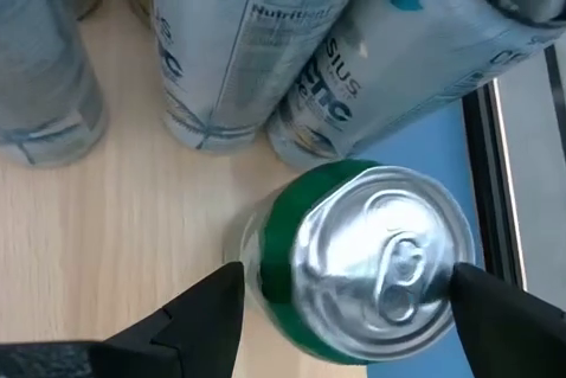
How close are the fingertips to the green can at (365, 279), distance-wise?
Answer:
About 0.3 inches
